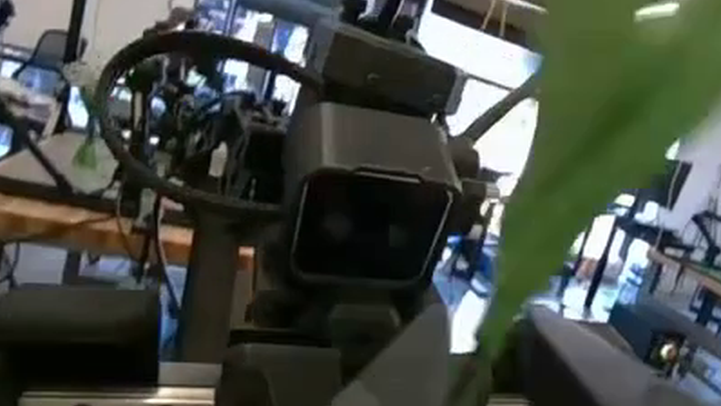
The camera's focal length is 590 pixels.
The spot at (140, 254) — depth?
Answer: 1.44 meters or so.
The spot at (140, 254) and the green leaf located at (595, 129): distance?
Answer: 1.46 meters or so.
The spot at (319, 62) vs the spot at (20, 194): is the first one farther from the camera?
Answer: no
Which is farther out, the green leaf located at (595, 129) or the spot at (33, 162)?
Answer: I think the spot at (33, 162).
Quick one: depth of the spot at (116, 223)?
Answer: It's about 1.48 meters away.
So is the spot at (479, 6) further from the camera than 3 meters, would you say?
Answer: yes
